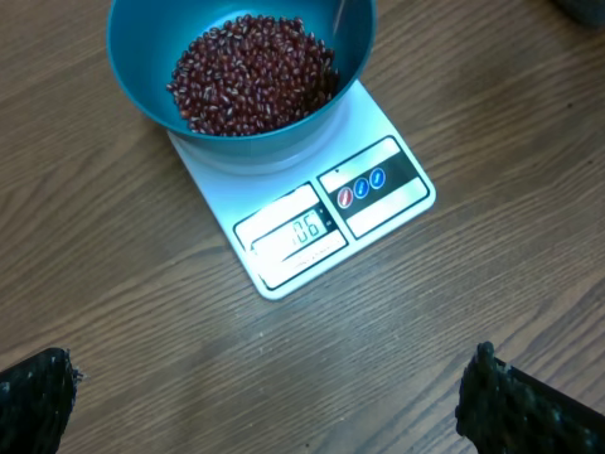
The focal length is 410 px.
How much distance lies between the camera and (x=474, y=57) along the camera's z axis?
0.365m

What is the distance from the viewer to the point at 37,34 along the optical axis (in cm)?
37.6

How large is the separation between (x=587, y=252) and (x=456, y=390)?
0.473ft

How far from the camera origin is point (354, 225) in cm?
30.8

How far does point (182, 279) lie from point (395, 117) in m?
0.219

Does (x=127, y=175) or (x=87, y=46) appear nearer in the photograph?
(x=127, y=175)

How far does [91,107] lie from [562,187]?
40.0cm

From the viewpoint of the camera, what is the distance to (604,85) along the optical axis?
1.169ft

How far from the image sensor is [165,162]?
33.9 centimetres

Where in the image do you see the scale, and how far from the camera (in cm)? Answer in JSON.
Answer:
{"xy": [374, 189], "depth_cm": 31.3}

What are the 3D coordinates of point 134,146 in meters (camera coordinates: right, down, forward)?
(-0.145, -0.069, 0.344)

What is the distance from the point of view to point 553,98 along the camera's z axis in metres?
0.353

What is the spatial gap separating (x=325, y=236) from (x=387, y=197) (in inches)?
2.19

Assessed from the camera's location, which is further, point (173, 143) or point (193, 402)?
point (173, 143)

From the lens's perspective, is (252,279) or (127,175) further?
(127,175)

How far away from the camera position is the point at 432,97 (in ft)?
1.162

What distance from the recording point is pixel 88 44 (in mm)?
372

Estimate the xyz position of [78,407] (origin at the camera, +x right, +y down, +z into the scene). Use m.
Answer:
(-0.165, 0.133, 0.288)
